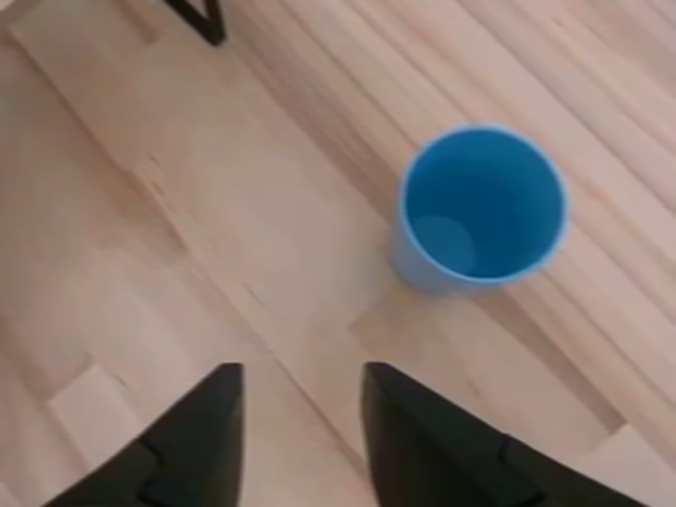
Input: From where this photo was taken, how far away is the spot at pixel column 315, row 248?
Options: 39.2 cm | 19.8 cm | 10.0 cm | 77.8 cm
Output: 39.2 cm
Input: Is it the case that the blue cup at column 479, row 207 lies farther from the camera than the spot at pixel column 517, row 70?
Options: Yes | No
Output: No
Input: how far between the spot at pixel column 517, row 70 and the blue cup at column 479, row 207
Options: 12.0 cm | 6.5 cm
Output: 12.0 cm
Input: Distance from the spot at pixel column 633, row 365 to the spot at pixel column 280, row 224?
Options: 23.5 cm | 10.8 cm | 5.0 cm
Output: 23.5 cm
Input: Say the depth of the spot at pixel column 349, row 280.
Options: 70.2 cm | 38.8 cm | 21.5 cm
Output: 38.8 cm
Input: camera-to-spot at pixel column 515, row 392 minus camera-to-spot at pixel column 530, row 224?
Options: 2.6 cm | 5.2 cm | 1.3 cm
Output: 5.2 cm
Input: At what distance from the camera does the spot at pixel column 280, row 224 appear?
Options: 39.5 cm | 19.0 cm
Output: 39.5 cm
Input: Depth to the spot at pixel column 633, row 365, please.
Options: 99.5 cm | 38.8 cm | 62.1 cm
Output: 38.8 cm
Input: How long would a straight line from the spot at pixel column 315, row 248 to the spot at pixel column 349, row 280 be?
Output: 3.1 cm.
